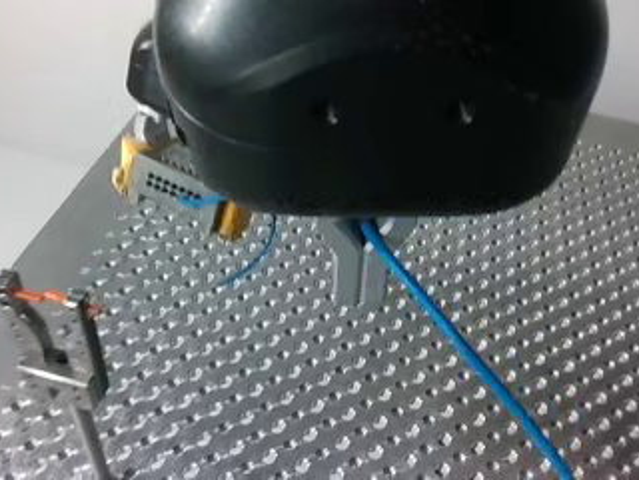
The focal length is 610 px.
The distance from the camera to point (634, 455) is 37.7 centimeters.
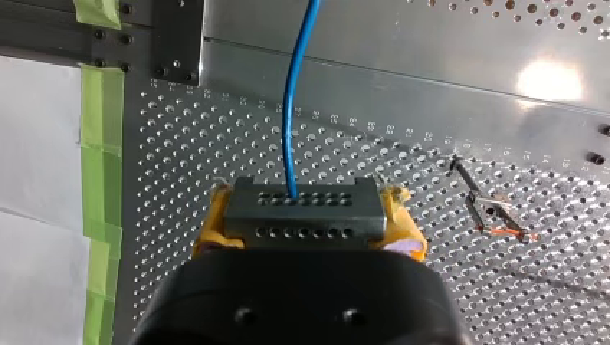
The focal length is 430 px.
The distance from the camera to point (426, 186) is 49.2 centimeters.
